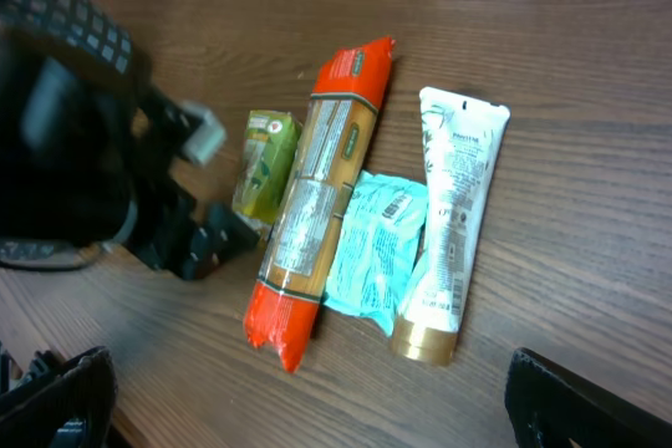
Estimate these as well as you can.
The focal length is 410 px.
On screen, relative to the white tube, is the gold cap @ (421, 342) up or down?
=> Down
how far and which way, in camera directions (left/right, up/down, forward/back), is the gold cap @ (421, 342) from the teal packet @ (388, 205)? No need to be exact.
=> 1 cm right; 10 cm down; 5 cm back
Is the gold cap @ (421, 342) skinnier than 5 cm?
=> Yep
